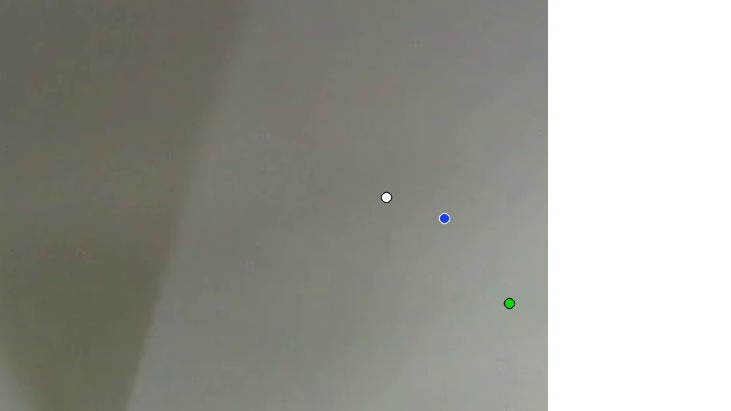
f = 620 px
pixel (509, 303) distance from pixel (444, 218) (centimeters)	2.3
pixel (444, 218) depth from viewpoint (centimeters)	10.1
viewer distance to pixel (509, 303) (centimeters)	11.0
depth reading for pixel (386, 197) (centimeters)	9.7
